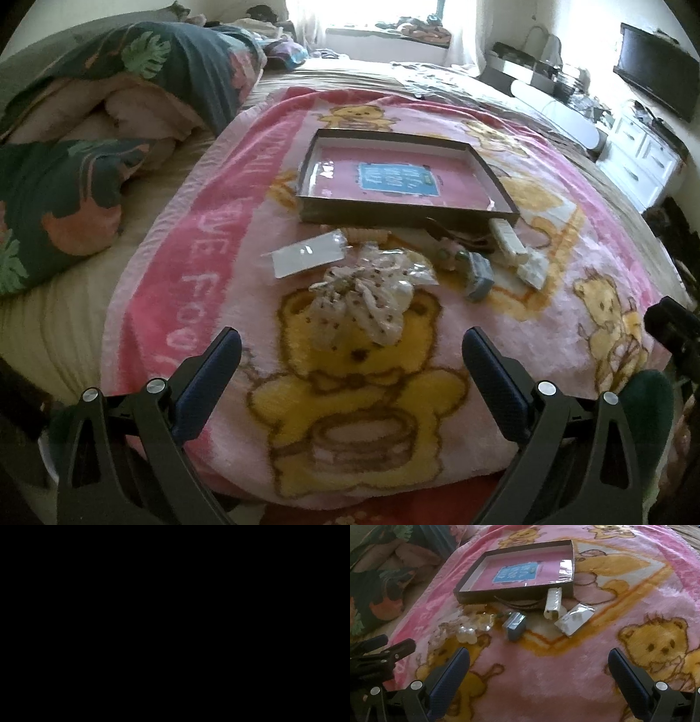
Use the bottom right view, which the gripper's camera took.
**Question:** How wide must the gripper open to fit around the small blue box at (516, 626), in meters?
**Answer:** 0.048 meters

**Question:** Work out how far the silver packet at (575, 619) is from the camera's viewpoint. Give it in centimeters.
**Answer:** 28.9 centimeters

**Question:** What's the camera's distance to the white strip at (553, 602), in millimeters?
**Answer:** 304 millimeters

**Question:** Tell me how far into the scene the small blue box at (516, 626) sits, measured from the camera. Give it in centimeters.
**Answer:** 28.1 centimeters

